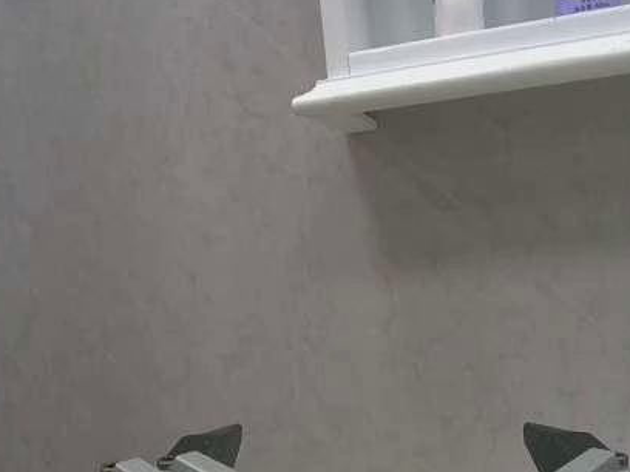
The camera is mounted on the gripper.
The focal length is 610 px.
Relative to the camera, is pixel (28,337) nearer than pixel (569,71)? no
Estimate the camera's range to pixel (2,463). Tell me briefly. About 71.7 cm.
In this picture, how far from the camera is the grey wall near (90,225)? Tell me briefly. 65.9 cm or so.
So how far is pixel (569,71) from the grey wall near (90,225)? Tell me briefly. The distance is about 49.1 cm.
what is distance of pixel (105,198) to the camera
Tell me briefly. 65.2 cm, roughly.
